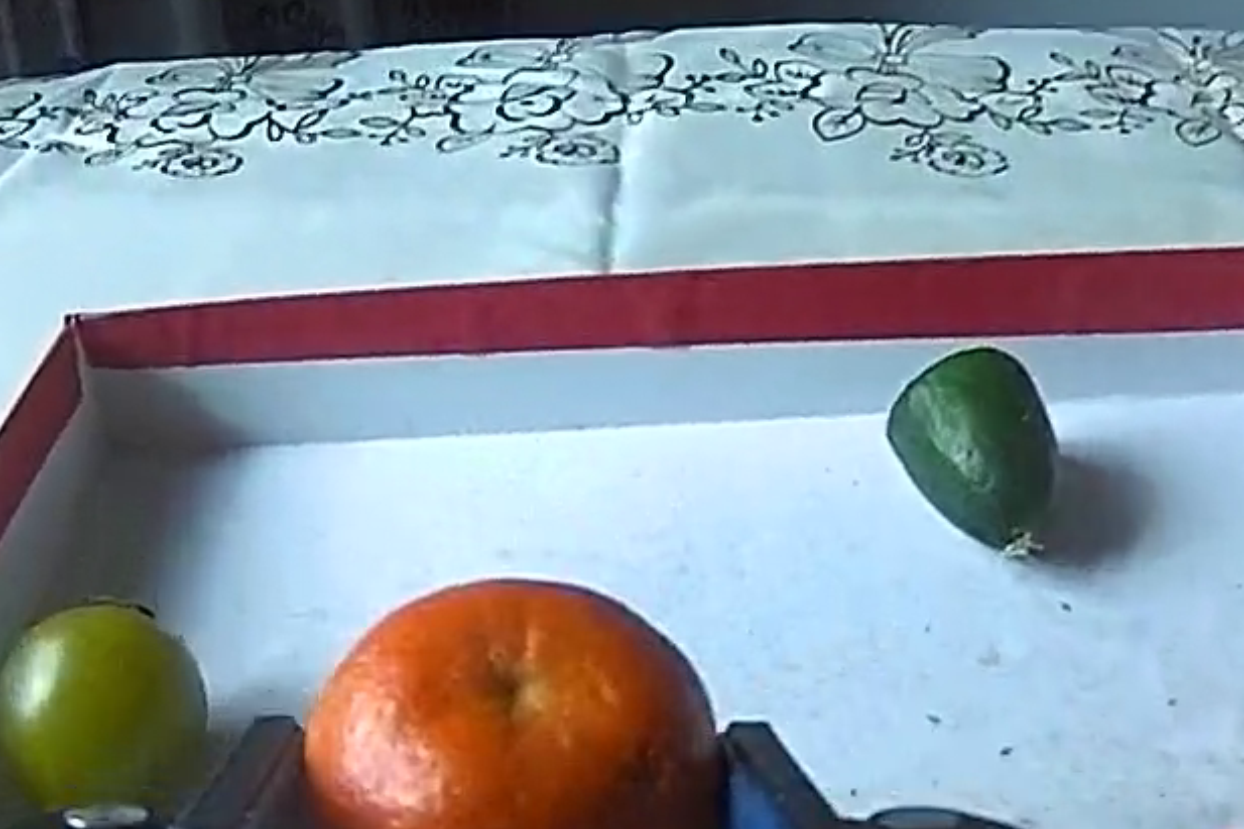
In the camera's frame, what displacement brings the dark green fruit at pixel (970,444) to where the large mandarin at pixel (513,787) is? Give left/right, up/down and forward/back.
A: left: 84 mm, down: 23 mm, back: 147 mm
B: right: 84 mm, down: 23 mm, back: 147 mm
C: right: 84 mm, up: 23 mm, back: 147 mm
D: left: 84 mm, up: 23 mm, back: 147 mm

A

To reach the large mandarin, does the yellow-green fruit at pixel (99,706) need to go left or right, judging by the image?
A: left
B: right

B

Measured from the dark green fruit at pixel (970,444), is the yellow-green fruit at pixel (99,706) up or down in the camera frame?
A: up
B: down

B

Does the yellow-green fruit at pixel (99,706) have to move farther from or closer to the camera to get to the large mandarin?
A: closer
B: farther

A

